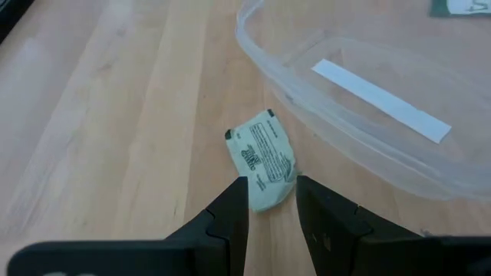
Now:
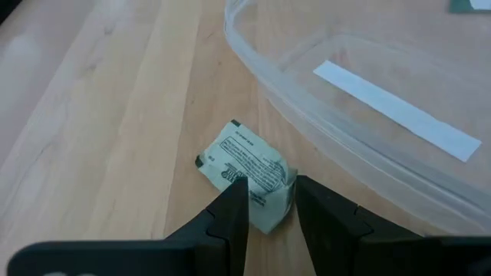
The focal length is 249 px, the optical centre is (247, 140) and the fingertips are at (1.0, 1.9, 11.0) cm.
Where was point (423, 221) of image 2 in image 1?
[407, 193]
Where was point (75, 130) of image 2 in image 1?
[96, 125]
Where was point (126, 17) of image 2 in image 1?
[137, 19]
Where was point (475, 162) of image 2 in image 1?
[446, 143]
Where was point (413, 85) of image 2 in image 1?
[397, 80]
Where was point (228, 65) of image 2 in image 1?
[235, 63]
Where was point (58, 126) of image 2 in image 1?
[80, 120]
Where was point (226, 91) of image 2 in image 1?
[235, 86]
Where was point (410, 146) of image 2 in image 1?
[394, 130]
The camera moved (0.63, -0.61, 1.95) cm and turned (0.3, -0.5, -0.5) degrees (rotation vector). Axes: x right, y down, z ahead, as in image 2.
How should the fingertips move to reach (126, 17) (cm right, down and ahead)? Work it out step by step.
Same point in image 1: (137, 19)
Lens distortion: small
Corrected for the turn = (137, 19) rotated by (-0.3, 0.5, 0.5) degrees = (141, 20)
Parallax in x = 141 − 126 = 15 px
Pixels from centre = 141 − 247 = -106 px
Depth = (focal length × move right − pixels from centre × move ahead) / parallax = (249 × 0.63 − (-106) × 1.95) / 15 = (156.87 − (-206.7)) / 15 = 363.57 / 15 = 24.2 cm
Right of the camera ≈ -11.9 cm
Down from the camera ≈ -12.1 cm
From the fingertips = (right, down, depth) − fingertips = (-11.9, -12.1, 24.2) − (1.0, 1.9, 11.0) = (-12.9, -14.0, 13.2) cm
If I closed now, would that point be between the fingertips? no
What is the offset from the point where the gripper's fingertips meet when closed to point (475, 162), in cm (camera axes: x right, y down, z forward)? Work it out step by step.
Same point in image 1: (446, 143)
Lens distortion: small
Corrected for the turn = (446, 143) rotated by (-0.3, 0.5, 0.5) degrees = (450, 146)
Parallax in x = 450 − 475 = -25 px
Pixels from centre = 450 − 247 = 203 px
Depth = (focal length × move right − pixels from centre × move ahead) / parallax = (249 × 0.63 − 203 × 1.95) / (-25) = (156.87 − 395.85) / (-25) = -238.98 / (-25) = 9.6 cm
Right of the camera ≈ 8.9 cm
Down from the camera ≈ 0.9 cm
From the fingertips = (right, down, depth) − fingertips = (8.9, 0.9, 9.6) − (1.0, 1.9, 11.0) = (7.9, -1.0, -1.4) cm
If I closed now, would that point be between the fingertips? no
